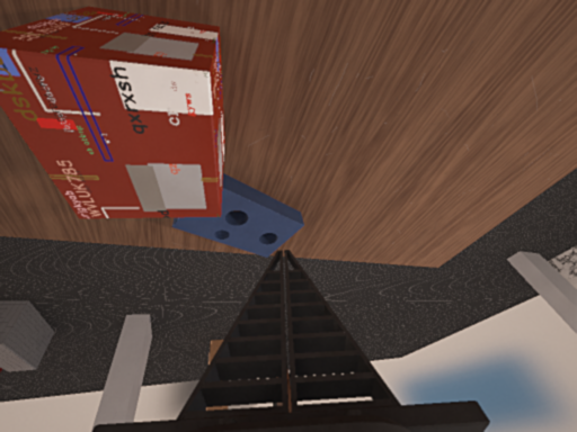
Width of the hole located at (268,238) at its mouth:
2.2cm
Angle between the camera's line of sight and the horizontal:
43 deg
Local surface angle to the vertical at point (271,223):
90 deg
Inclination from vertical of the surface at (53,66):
90 deg
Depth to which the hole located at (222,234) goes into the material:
0.7cm
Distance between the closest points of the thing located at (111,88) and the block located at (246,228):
2.9cm
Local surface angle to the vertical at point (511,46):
90 deg
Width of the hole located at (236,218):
2.3cm
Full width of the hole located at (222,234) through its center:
1.6cm
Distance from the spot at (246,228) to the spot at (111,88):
18.5cm
